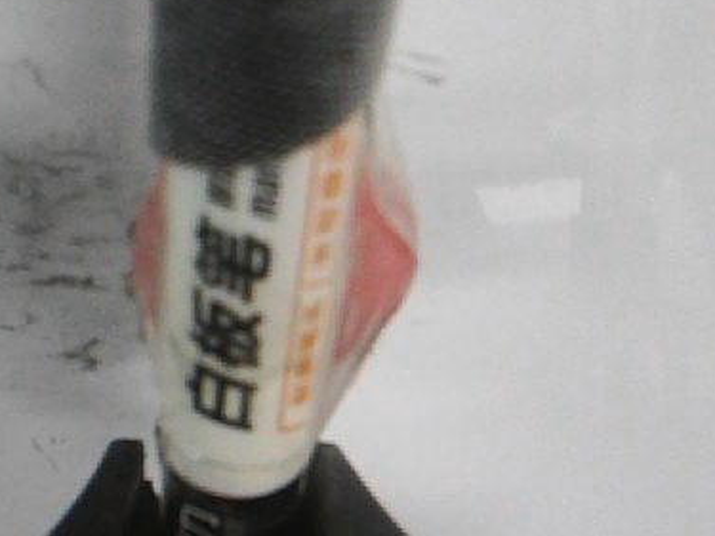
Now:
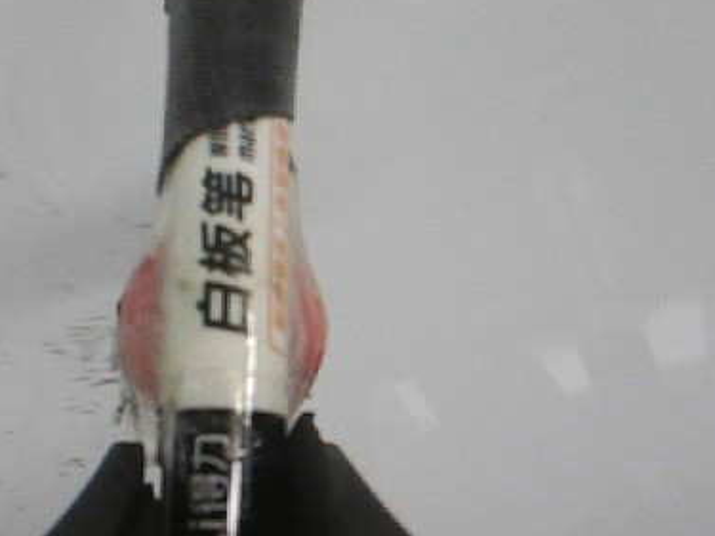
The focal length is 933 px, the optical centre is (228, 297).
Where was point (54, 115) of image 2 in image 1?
out of view
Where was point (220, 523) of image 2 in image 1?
moved
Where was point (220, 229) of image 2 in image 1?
moved
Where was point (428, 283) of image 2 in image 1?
out of view
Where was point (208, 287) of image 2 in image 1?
moved
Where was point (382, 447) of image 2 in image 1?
[530, 468]
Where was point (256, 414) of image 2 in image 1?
moved
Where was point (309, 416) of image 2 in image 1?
moved
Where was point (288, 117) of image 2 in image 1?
moved
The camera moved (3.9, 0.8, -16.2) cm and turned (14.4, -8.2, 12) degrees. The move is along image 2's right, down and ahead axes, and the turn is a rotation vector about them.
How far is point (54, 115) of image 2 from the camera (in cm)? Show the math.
Match in image 1: out of view, so can't triangulate
Depth: about 25.5 cm
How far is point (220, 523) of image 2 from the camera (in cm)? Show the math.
Match in image 1: it moved, so can't triangulate
Depth: about 11.0 cm
